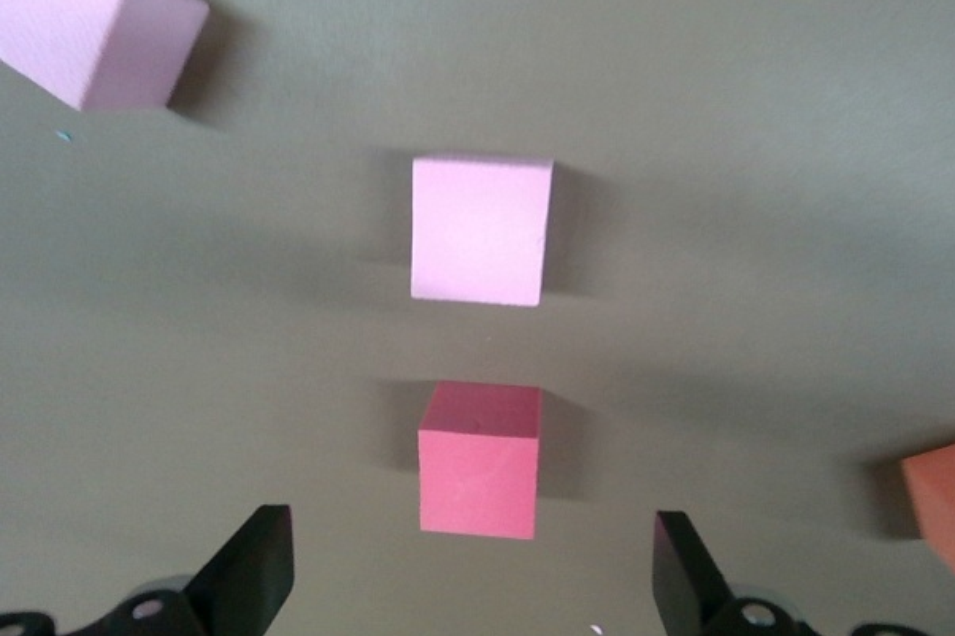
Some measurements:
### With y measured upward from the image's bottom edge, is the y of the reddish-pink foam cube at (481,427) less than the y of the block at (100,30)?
yes

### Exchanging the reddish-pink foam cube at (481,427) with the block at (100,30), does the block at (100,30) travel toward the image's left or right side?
right

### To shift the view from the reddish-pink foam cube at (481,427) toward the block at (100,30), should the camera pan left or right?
left

